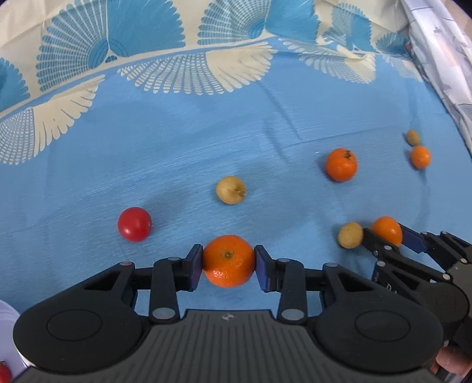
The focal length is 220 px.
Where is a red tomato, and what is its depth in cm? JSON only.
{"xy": [134, 224], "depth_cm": 16.9}
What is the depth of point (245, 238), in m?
0.189
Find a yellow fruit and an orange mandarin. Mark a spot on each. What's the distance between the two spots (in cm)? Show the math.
Yellow fruit: at (231, 190), depth ≈ 19.2 cm
Orange mandarin: at (228, 261), depth ≈ 12.7 cm
Offset in the image plane ≈ 4.4 cm
Depth offset = 19.2 − 12.7 = 6.5 cm
Straight-line distance = √(offset in the image plane² + depth offset²) = √(4.4² + 6.5²) = 7.8 cm
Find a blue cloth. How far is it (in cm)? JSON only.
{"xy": [176, 147], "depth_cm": 22.7}
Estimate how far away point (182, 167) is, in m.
0.217
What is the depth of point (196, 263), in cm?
11.3
